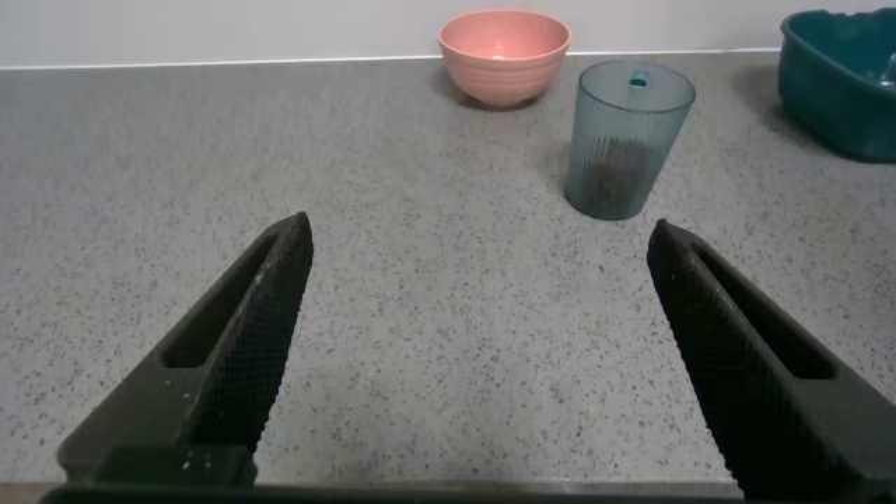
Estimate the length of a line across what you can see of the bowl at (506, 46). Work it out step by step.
Real span ≈ 12.5 cm
Endpoints: (444, 58), (562, 58)
Span in the image = 562 - 444 = 118 px
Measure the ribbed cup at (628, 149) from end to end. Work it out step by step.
Real span ≈ 13.0 cm
Endpoints: (620, 218), (640, 61)
Span in the image = sqrt((640 - 620)^2 + (218 - 61)^2) = 158 px
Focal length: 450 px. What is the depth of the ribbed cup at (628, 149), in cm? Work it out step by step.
Depth = focal length * real span / span in the image = 450 * 13.0 / 158 = 37.0 cm
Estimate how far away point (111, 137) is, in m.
0.514
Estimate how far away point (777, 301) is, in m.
0.327
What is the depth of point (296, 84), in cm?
59.4
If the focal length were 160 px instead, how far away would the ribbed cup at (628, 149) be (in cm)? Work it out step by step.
Depth = focal length * real span / span in the image = 160 * 13.0 / 158 = 13.2 cm
